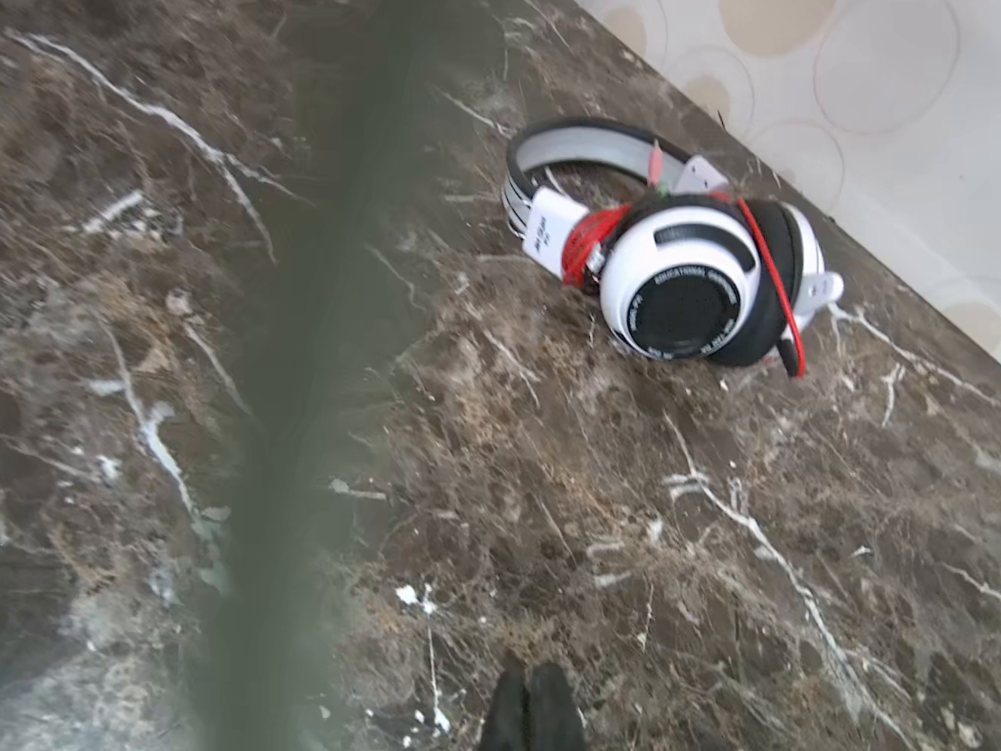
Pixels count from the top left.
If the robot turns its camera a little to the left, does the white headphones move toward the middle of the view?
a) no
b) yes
a

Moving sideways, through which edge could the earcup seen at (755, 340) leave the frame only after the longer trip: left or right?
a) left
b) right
a

